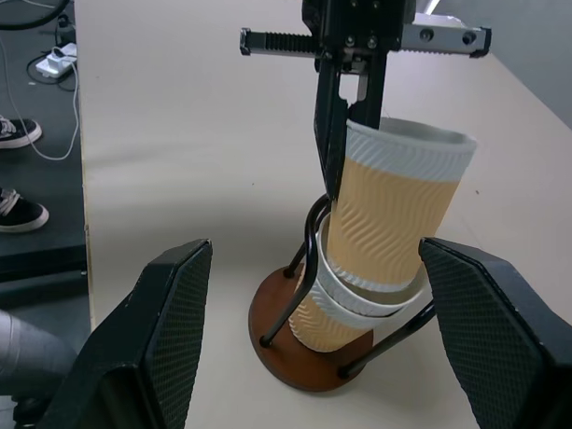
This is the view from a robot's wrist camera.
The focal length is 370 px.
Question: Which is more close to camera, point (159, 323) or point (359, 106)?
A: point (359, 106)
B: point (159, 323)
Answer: B

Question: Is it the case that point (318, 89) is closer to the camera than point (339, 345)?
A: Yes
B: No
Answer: A

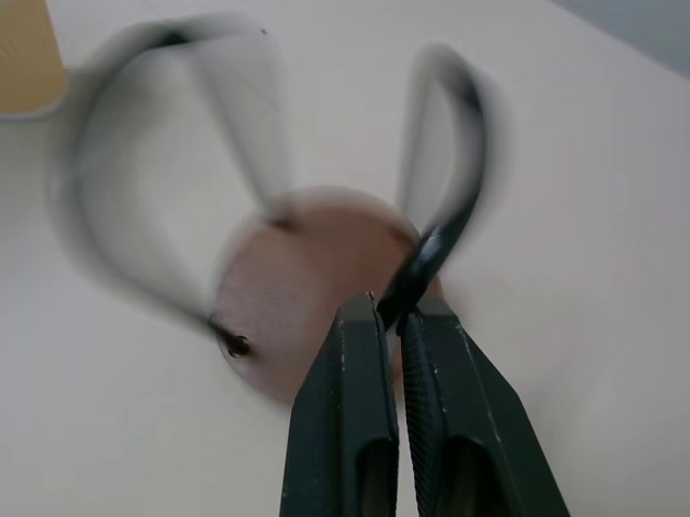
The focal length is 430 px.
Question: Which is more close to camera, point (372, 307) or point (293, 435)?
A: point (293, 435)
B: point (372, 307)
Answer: A

